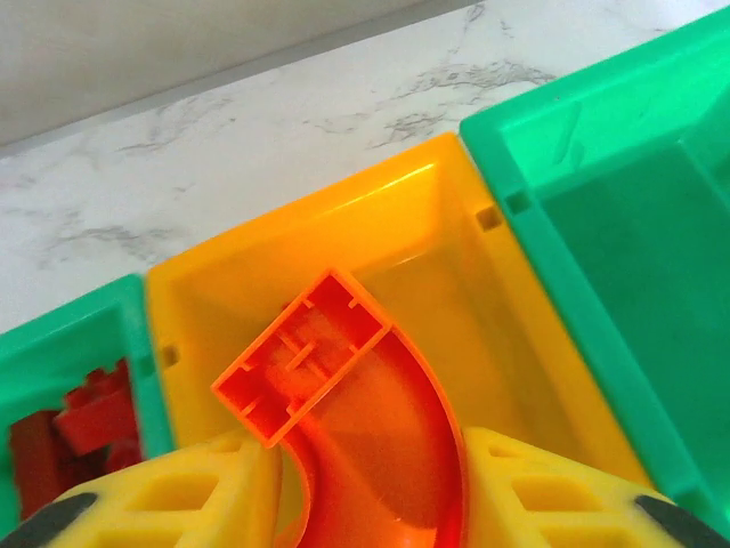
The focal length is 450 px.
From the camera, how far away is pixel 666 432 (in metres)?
0.113

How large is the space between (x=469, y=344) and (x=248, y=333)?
0.099 meters

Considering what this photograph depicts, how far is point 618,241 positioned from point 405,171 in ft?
0.382

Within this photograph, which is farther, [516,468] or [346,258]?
[346,258]

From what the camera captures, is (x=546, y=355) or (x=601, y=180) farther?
(x=601, y=180)

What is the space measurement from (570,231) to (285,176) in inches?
5.91

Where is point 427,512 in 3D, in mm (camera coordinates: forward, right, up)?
(85, 12, -44)

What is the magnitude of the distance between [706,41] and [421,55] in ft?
0.480

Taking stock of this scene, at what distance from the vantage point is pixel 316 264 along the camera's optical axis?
0.179 meters

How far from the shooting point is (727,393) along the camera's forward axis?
0.591 ft

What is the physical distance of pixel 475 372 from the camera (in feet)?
0.653

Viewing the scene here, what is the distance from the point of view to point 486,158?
14.4cm

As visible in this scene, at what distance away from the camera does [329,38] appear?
28.2 cm

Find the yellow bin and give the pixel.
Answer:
(456, 263)

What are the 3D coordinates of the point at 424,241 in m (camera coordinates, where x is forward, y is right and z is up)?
(0.203, 0.027, 0.016)

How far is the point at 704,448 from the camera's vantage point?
177 millimetres

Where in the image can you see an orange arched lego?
(342, 388)

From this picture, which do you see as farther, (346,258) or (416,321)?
(416,321)

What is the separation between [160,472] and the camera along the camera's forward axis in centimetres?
7.1
